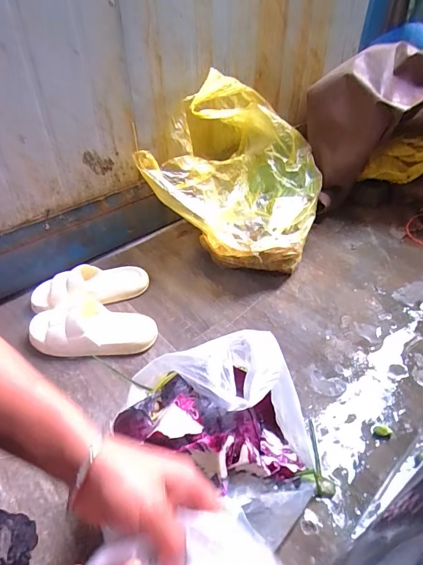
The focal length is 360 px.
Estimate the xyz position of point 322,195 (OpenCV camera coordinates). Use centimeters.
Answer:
(29.9, -23.4, 98.2)

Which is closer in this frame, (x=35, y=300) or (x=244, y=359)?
(x=244, y=359)

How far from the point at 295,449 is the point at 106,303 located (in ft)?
1.550

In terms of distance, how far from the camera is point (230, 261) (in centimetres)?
81.6

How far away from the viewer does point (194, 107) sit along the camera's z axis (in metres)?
0.783

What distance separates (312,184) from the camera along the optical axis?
3.076 ft

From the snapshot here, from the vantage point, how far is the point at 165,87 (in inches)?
34.45

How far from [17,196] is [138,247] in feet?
0.993

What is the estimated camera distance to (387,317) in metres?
0.739

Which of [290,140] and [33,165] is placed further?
[290,140]

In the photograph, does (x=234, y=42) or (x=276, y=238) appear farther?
(x=234, y=42)

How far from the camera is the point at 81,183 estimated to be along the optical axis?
0.774 metres

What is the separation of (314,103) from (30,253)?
0.837 m

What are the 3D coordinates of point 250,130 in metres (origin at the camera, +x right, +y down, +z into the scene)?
(0.103, -0.397, 0.955)

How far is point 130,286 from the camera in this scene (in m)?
0.799

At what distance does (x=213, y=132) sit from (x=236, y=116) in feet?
0.276

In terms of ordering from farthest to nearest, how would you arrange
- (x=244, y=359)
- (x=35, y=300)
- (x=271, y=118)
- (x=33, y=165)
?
(x=271, y=118)
(x=35, y=300)
(x=33, y=165)
(x=244, y=359)

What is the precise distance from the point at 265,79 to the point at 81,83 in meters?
0.500

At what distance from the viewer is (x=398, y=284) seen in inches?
32.37

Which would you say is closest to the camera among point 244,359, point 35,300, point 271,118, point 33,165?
point 244,359

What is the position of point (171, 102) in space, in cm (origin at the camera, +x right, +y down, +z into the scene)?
(-9.8, -44.5, 90.4)

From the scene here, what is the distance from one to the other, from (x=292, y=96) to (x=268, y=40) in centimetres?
20.2

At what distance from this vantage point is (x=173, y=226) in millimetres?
1002
